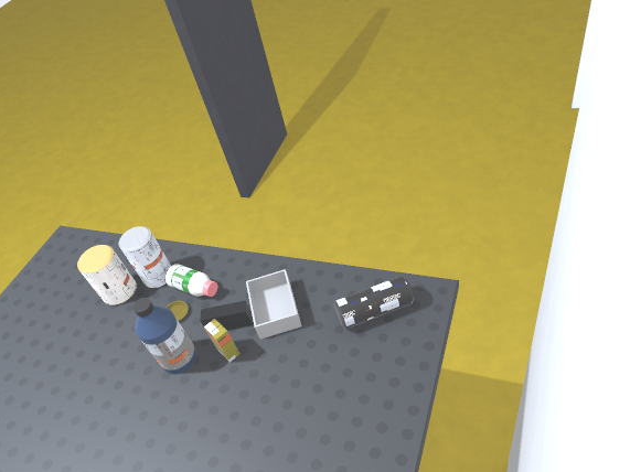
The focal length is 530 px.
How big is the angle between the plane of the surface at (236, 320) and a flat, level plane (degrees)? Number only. 90
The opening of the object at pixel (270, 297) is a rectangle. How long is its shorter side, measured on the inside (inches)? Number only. 3
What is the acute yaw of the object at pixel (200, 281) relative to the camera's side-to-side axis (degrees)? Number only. 30
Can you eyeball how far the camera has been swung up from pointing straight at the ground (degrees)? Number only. 46
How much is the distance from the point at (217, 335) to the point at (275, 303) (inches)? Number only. 6
